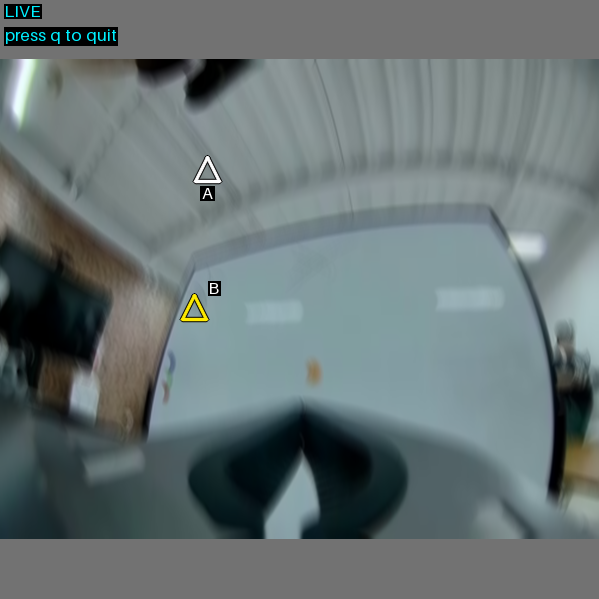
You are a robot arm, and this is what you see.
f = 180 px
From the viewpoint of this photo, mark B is 0.65 m away.
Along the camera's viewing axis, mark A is 1.58 m out.
